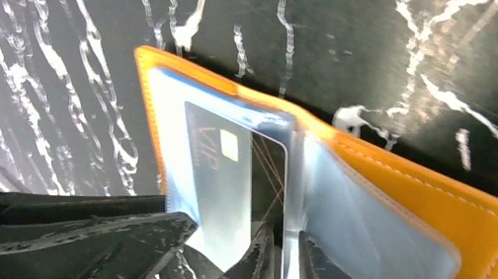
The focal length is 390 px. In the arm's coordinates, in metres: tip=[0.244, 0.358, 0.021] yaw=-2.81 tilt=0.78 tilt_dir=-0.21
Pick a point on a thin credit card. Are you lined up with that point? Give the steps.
Thin credit card: at (239, 166)
Where the gripper would land if lowered vertically: (290, 241)
Gap right in the image ≈ -0.024 m
Gap up in the image ≈ 0.025 m
Image right, in the arm's axes = (cos(yaw), sin(yaw)) = (cos(-2.81), sin(-2.81)) = (-0.946, -0.326)
Image up, in the arm's axes = (-sin(yaw), cos(yaw)) = (0.326, -0.946)
Move = gap right × image right + gap up × image up = -0.024 × (-0.946, -0.326) + 0.025 × (0.326, -0.946) = (0.031, -0.016) m
Target = tip + move = (0.244, 0.358) + (0.031, -0.016) = (0.275, 0.342) m
Distance to move = √(0.031² + (-0.016)²) = 0.035 m
Lined up (within 0.02 m)? 0.035 ≥ 0.02, so no
